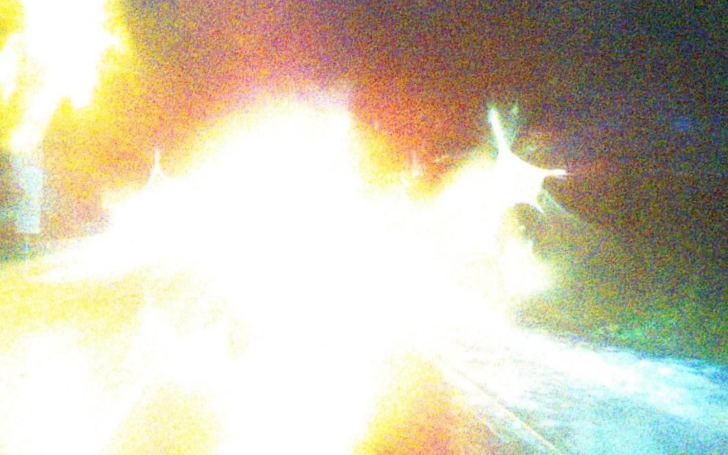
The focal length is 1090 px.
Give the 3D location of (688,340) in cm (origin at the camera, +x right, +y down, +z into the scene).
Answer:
(423, 141, 1459)

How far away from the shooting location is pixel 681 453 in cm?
742

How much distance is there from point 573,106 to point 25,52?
13.5m

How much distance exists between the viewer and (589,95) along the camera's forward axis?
2578cm

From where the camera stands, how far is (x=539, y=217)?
26240 mm

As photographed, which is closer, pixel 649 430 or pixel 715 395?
pixel 649 430

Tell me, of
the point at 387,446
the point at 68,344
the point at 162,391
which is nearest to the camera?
the point at 387,446

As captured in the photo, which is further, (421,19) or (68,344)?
(421,19)

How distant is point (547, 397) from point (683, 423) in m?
1.51

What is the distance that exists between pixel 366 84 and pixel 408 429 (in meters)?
41.9

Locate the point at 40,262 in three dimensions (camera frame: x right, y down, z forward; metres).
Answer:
(-9.23, 0.95, 30.65)

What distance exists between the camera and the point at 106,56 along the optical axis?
28691 millimetres

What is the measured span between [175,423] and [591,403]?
3571 millimetres

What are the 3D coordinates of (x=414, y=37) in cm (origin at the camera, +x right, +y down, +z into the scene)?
(229, -826, 5009)

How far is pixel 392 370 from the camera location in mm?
12274

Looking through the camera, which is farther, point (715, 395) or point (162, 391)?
point (162, 391)

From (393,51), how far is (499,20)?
494 centimetres

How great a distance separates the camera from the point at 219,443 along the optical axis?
807cm

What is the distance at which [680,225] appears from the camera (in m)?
20.4

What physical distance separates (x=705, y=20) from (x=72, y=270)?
2122cm

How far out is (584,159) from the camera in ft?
84.5

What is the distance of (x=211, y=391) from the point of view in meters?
10.3

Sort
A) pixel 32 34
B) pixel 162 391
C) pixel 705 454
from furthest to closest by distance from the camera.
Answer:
pixel 32 34 > pixel 162 391 > pixel 705 454
